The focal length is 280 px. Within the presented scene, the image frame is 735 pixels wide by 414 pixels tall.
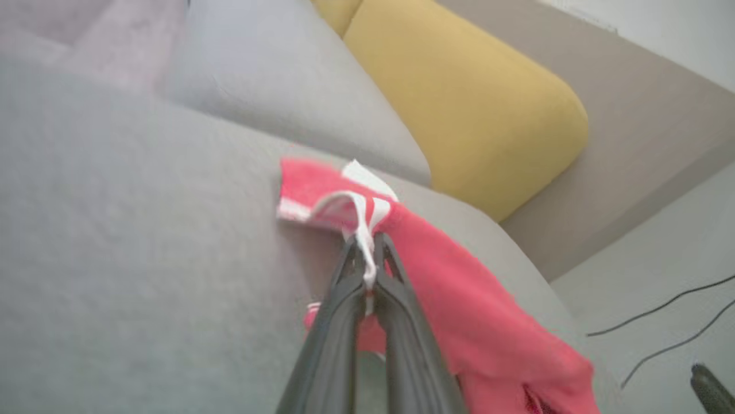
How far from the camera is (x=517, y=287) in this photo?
0.436 meters

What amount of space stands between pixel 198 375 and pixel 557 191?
3.108 feet

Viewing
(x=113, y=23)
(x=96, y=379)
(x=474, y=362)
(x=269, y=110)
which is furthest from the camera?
(x=113, y=23)

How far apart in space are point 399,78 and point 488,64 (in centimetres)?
32.6

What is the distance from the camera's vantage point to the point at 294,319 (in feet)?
0.543

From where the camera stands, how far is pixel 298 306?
173 millimetres

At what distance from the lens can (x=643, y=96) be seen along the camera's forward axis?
68.5cm

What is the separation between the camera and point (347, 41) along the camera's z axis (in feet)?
4.269

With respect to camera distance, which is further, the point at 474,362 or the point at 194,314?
the point at 474,362

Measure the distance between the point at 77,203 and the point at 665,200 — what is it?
3.365 ft

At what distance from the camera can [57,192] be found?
0.448ft

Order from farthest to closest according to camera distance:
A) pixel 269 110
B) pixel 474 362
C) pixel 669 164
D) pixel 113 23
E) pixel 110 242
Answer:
pixel 113 23 → pixel 669 164 → pixel 269 110 → pixel 474 362 → pixel 110 242

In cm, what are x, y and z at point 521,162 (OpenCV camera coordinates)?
(38.3, -14.5, 69.6)

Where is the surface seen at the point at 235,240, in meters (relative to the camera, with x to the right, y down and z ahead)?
(-0.085, 0.013, 0.179)

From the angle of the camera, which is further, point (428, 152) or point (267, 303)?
point (428, 152)

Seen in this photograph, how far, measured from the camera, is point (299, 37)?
0.714 metres

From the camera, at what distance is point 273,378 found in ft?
0.457

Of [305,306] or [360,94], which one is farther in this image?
[360,94]

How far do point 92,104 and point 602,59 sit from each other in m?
1.115

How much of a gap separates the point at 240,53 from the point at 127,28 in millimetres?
884

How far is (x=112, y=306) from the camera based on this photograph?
0.120 metres

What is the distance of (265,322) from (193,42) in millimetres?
538

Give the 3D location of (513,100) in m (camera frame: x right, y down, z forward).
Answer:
(0.341, -0.283, 0.653)
